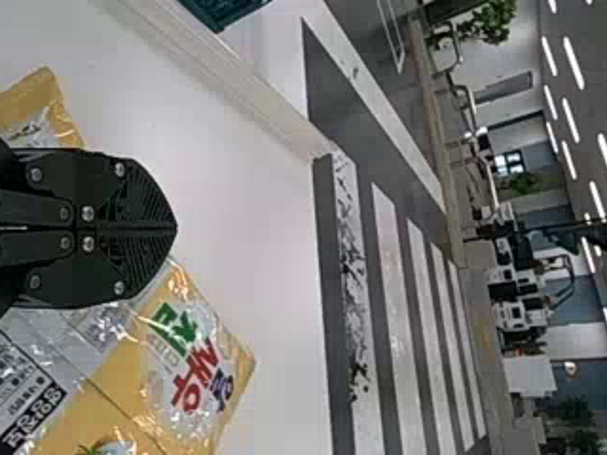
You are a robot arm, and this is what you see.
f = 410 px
(1) Tell which is farther away: the spot at [596, 334] or the spot at [406, 160].
Solution: The spot at [596, 334]
(2) how far is the spot at [179, 29] from the spot at [406, 160] in real life
Roughly is fine. Write numbers in words.
Solution: Four hundred sixty-one centimetres
(3) Depth of the spot at [592, 209] from the viewer? Roughly is fine. Write numbers in words.
Solution: One thousand two centimetres
(4) I want to know how far the spot at [410, 304] is from the camera. Roughly is fine. Write numbers in words.
Solution: Three hundred fifty-nine centimetres
(5) in the picture how much farther away the spot at [547, 380] is than the spot at [179, 29]
Roughly is fine. Write numbers in words.
Solution: Seven hundred one centimetres
(6) Say the depth of the spot at [420, 27]. Roughly is fine. Write numbers in words.
Solution: Seven hundred seventy-two centimetres
(7) Find the distance between the spot at [420, 27] and the spot at [547, 380]. Roughly is fine. Write numbers in words.
Solution: Six hundred eighty-six centimetres
